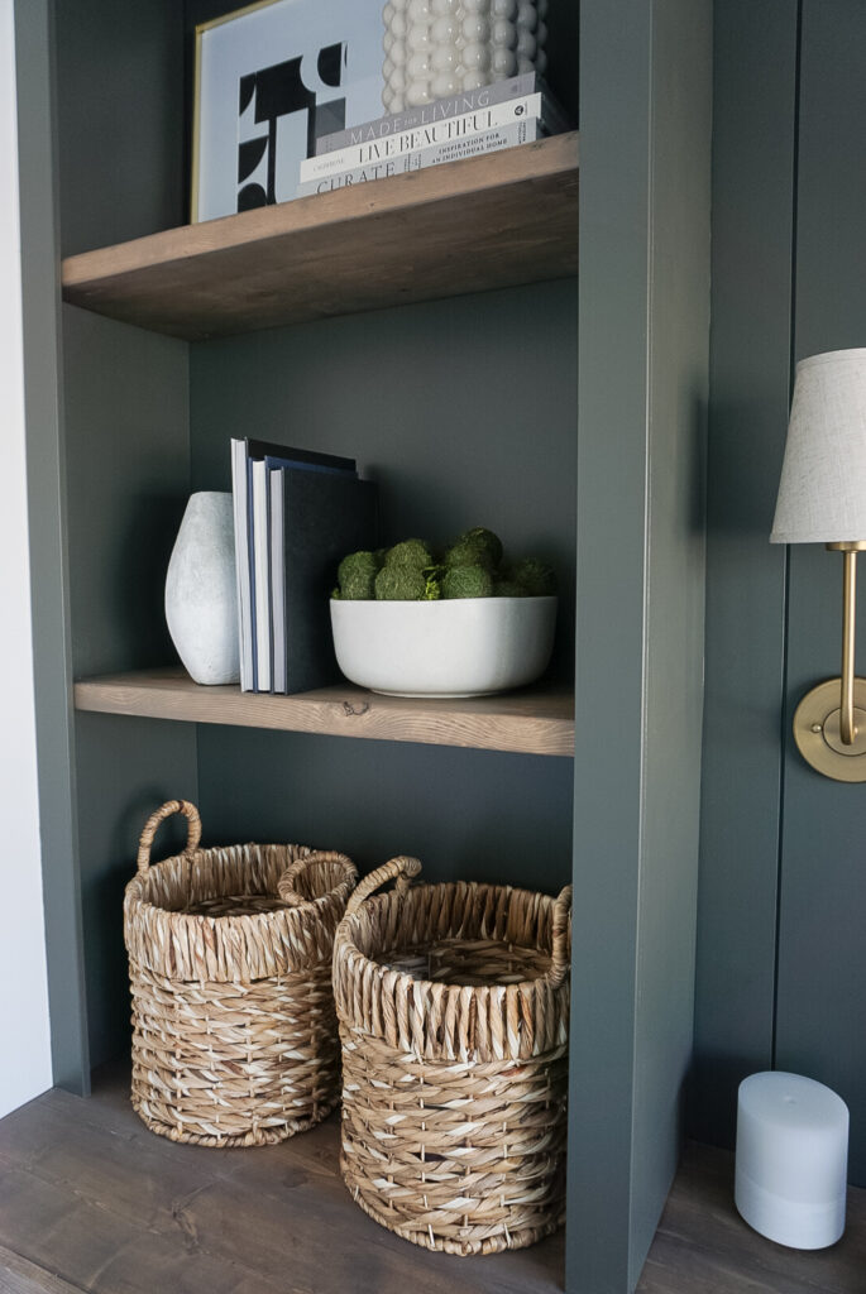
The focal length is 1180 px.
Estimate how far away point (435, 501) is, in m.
1.471
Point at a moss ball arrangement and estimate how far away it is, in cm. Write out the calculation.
Pixel: (441, 573)
Edges: (338, 575), (550, 570)
Size in the image = √((550 - 338)² + (575 - 570)²) = 212 px
Actual size ≈ 22.8 cm
Distance = focal length · actual size / size in the image = 1180 · 22.8 / 212 = 126.9 cm
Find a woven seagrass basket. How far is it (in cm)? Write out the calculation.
Pixel: (454, 1060)
Edges: (412, 858), (467, 1250)
Size in the image = √((467 - 412)² + (1250 - 858)²) = 396 px
Actual size ≈ 39.0 cm
Distance = focal length · actual size / size in the image = 1180 · 39.0 / 396 = 116.2 cm
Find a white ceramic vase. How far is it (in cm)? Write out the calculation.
Pixel: (205, 590)
Edges: (202, 490), (206, 683)
Size in the image = √((206 - 202)² + (683 - 490)²) = 193 px
Actual size ≈ 22.8 cm
Distance = focal length · actual size / size in the image = 1180 · 22.8 / 193 = 139.4 cm
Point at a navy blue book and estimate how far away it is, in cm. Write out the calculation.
Pixel: (258, 551)
Edges: (245, 691), (273, 442)
Size in the image = √((273 - 245)² + (691 - 442)²) = 251 px
Actual size ≈ 28.0 cm
Distance = focal length · actual size / size in the image = 1180 · 28.0 / 251 = 131.6 cm
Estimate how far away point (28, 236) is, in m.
1.371
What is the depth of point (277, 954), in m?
1.291
